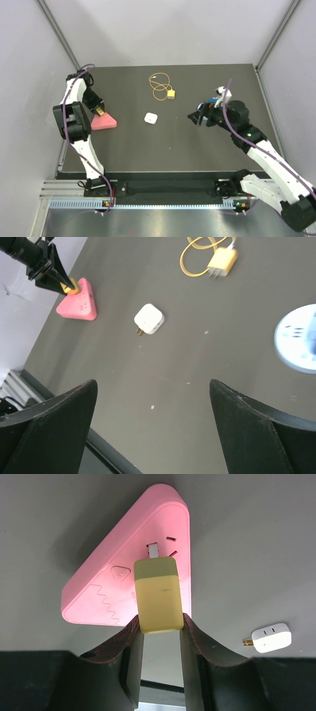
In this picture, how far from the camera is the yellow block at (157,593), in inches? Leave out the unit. 5
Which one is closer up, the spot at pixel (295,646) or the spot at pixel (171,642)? spot at pixel (171,642)
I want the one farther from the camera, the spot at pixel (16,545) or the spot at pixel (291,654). spot at pixel (291,654)
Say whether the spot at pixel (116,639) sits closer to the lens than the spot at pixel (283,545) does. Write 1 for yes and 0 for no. 1
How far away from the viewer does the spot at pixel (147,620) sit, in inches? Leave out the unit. 5
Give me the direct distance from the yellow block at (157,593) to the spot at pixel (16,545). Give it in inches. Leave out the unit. 5
